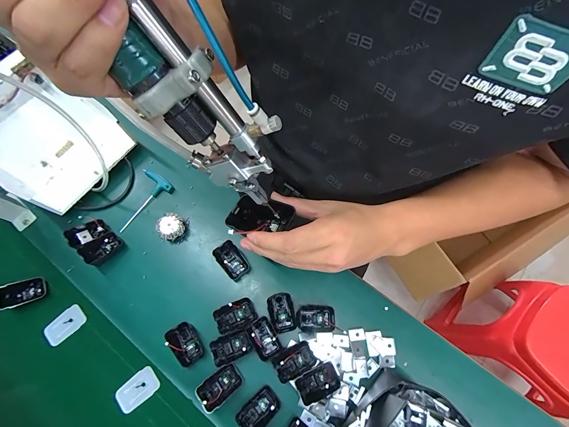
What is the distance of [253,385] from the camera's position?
0.473m

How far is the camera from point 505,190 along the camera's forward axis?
277mm

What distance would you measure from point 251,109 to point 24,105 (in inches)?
26.63

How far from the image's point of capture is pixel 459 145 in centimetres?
22.2

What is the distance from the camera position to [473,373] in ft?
1.613

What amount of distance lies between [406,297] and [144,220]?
1132 millimetres

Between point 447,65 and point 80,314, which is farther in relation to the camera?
point 80,314

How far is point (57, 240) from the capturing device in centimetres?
58.0

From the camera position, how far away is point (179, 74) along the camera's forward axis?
0.146 metres

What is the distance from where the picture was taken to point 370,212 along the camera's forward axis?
0.897 ft

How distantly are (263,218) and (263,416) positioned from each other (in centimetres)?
35.9

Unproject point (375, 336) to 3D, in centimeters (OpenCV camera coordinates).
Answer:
(16.2, 21.9, 49.3)

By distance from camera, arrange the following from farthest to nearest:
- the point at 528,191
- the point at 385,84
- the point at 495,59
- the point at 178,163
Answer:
the point at 178,163 → the point at 528,191 → the point at 385,84 → the point at 495,59

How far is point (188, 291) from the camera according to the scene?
1.739 feet

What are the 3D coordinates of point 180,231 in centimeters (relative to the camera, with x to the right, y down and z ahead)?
(-20.7, 3.6, 55.2)

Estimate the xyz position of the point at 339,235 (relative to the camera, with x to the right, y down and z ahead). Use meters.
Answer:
(0.047, 0.019, 0.236)

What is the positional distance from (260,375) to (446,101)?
0.484m

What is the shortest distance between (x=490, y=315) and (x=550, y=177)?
1.321m

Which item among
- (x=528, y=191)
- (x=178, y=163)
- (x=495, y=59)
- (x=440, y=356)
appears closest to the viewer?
(x=495, y=59)

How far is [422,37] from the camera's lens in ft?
0.584

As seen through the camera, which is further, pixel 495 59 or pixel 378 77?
pixel 378 77

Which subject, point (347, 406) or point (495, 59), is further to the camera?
point (347, 406)

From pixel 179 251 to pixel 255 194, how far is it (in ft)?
1.273
